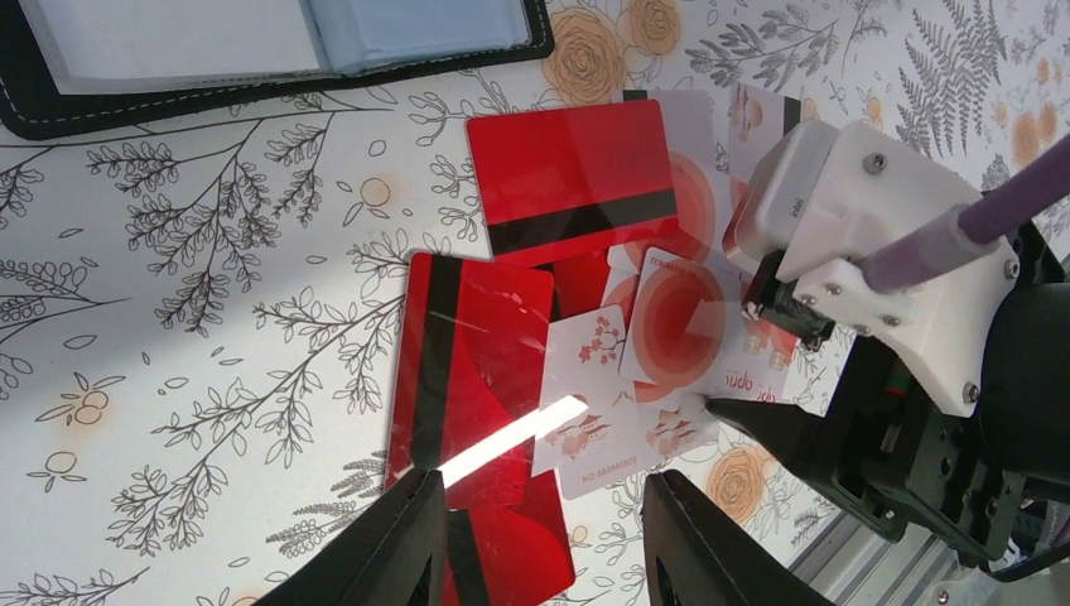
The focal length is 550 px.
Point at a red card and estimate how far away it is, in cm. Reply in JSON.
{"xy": [573, 176], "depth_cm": 20.6}
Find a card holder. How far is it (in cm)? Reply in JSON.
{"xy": [42, 114], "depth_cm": 12.9}
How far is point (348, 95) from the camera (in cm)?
16.7
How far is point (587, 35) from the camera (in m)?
0.207
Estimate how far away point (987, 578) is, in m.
0.385
